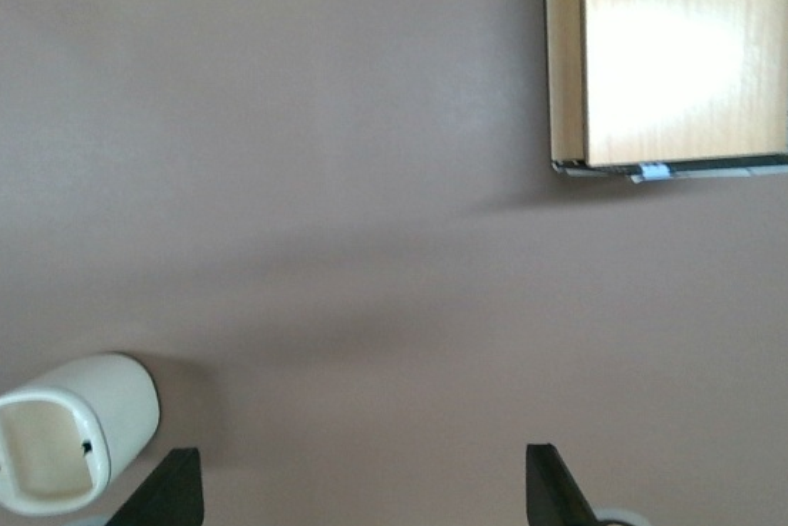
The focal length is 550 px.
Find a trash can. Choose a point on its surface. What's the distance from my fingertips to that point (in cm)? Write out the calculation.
Where the fingertips would meet: pixel (369, 440), depth: about 15.5 cm
Trash can: pixel (44, 449), depth: about 56.7 cm
Forward = object depth - fingertip depth = 56.7 - 15.5 = 41.2 cm
Right of the fingertips: about -36.5 cm
Down from the fingertips: about 15.3 cm
Total distance = sqrt(forward^2 + right^2 + down^2) = sqrt(41.2^2 + (-36.5)^2 + 15.3^2) = 57.1 cm
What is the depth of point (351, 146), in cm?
60.6
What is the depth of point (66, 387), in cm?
55.4
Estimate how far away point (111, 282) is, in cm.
65.2
